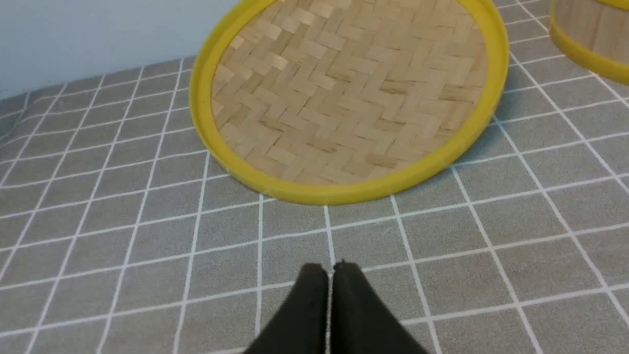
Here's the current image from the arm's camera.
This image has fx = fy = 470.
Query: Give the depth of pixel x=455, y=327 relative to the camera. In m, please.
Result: Approximately 0.245 meters.
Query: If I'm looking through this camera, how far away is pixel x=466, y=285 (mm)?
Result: Approximately 261 millimeters.
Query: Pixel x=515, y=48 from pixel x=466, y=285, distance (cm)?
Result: Approximately 26.4 centimeters.
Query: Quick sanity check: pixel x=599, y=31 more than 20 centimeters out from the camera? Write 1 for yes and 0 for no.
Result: 1
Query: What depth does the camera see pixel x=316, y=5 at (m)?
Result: Approximately 0.428 meters.
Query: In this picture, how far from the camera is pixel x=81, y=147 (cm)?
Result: Approximately 44.7 centimeters.
